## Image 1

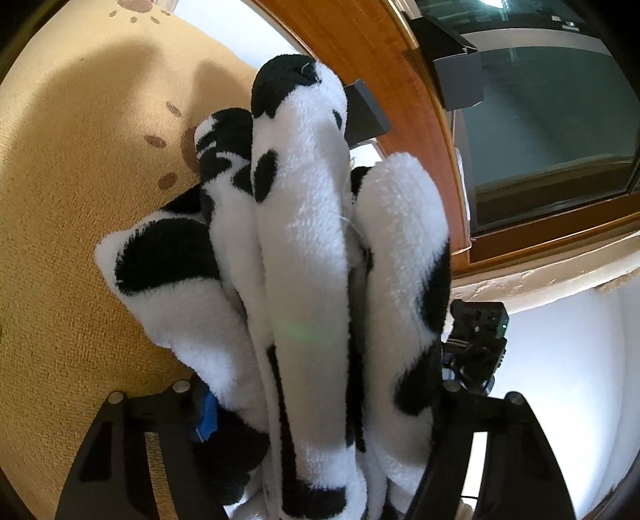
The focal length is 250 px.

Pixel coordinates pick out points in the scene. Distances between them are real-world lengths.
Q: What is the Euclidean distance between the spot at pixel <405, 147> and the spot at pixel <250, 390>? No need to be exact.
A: Roughly 15in.
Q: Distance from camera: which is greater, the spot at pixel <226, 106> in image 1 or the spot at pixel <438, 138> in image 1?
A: The spot at pixel <438, 138> in image 1.
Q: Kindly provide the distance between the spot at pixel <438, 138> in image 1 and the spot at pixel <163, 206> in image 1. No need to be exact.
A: Roughly 15in.
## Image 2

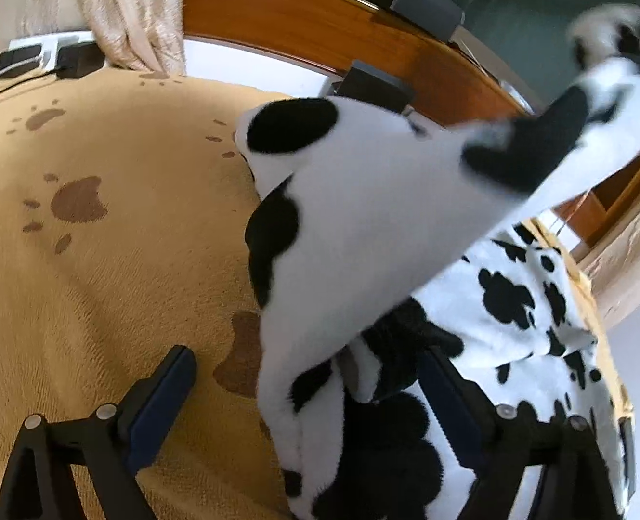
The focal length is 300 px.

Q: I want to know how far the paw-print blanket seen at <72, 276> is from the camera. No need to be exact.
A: Roughly 4in.
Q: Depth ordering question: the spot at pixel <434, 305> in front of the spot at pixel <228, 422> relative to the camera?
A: No.
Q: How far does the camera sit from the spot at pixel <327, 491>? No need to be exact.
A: Roughly 4in.
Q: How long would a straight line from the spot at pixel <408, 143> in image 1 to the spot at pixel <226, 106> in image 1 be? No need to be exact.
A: Roughly 11in.
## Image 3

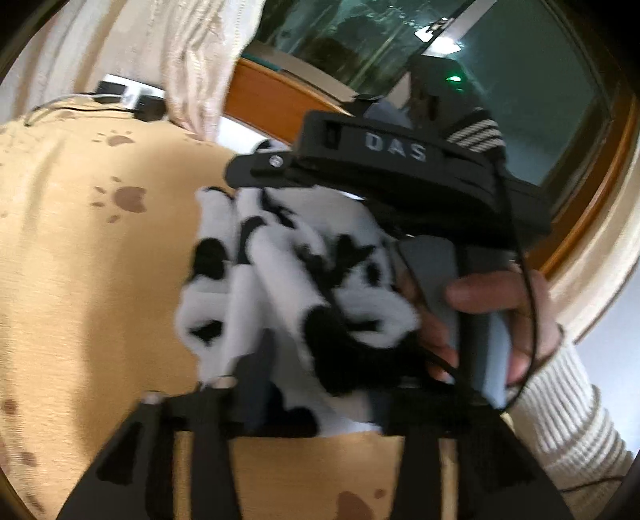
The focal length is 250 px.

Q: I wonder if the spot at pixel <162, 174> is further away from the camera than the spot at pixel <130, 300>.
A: Yes.
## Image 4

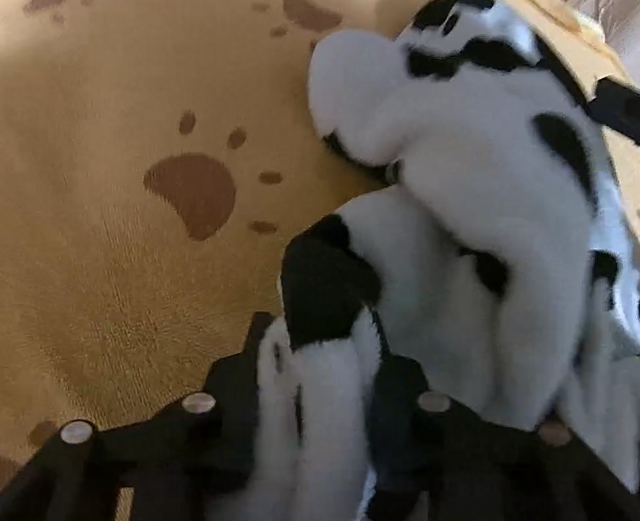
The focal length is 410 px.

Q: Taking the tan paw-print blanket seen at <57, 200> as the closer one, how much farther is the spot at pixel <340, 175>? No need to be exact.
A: Roughly 2in.
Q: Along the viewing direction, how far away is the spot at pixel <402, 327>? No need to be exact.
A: Roughly 6in.
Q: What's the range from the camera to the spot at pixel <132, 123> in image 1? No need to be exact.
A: Roughly 3in.
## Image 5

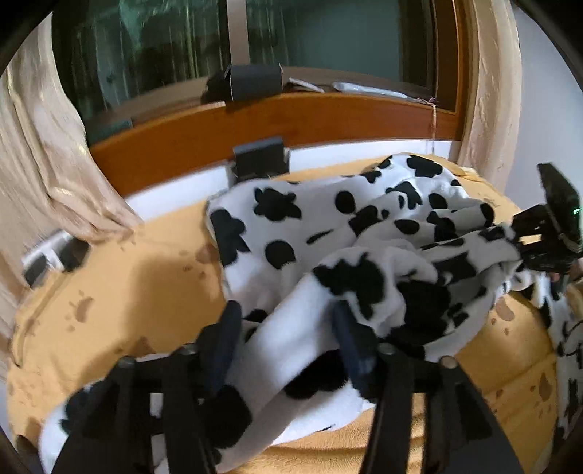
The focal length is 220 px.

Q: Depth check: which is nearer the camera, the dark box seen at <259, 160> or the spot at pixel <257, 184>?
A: The spot at pixel <257, 184>.
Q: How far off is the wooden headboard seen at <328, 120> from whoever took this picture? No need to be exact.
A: Roughly 16in.
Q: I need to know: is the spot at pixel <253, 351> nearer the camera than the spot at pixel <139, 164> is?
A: Yes.
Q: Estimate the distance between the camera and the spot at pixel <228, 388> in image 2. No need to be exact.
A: Roughly 4in.
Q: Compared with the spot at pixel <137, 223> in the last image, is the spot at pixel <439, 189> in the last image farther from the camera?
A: No.
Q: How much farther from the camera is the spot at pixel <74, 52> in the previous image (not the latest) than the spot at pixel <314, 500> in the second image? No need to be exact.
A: 4in.
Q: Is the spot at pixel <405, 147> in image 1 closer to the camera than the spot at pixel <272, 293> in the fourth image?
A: No.
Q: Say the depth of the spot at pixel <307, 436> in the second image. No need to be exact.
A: Roughly 4in.
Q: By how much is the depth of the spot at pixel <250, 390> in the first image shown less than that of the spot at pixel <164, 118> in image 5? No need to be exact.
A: 9in.
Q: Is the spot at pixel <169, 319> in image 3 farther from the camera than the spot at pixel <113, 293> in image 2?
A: Yes.
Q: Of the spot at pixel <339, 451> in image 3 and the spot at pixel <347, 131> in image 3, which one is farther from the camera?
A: The spot at pixel <339, 451> in image 3.
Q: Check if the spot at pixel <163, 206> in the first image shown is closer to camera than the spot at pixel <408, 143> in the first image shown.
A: Yes.
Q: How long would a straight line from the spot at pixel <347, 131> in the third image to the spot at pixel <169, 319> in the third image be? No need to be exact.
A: Roughly 6in.
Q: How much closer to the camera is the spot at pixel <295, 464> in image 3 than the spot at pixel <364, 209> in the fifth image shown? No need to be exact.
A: 6in.
